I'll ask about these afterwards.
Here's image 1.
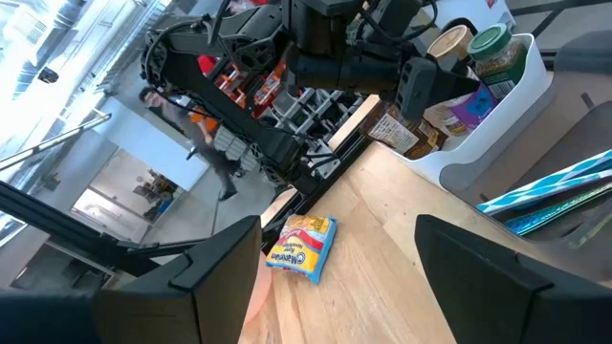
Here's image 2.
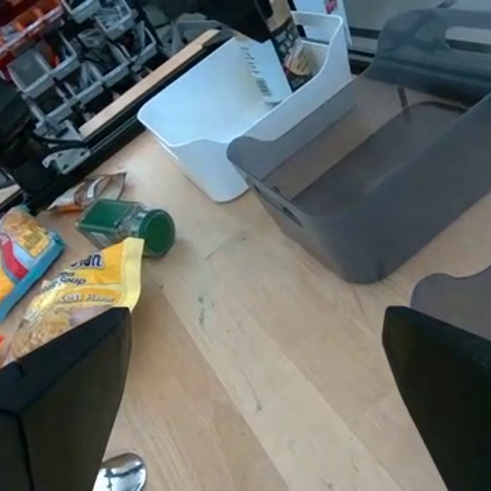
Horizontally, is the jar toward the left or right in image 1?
Right.
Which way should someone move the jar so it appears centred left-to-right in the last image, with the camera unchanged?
Right.
